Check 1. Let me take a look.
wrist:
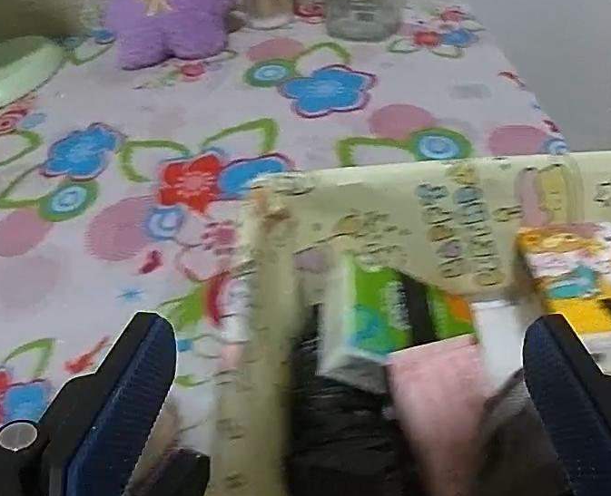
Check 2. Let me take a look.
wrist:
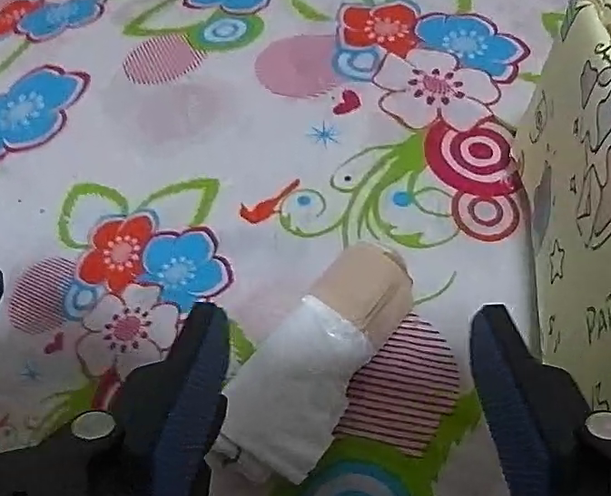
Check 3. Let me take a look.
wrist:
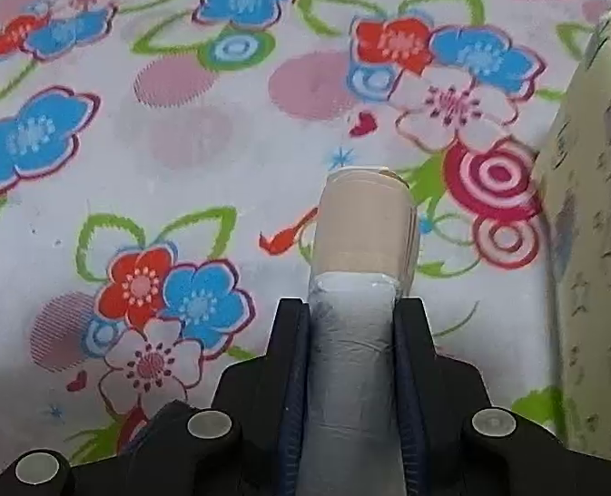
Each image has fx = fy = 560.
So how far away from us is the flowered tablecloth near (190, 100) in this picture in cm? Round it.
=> 31
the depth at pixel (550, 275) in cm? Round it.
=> 22
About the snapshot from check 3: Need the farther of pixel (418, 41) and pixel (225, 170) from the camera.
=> pixel (418, 41)
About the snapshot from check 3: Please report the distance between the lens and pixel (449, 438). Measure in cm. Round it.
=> 8
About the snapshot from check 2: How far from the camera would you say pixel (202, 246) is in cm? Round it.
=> 23
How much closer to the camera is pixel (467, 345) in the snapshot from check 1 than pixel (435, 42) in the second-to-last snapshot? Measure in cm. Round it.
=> 10
